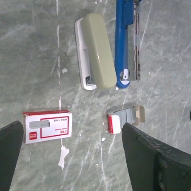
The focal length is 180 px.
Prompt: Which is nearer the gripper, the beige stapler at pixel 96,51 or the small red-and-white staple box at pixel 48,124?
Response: The answer is the small red-and-white staple box.

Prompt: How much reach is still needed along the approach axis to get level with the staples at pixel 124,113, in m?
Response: 0.123 meters in the pointing direction.

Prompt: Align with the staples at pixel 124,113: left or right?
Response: That's right.

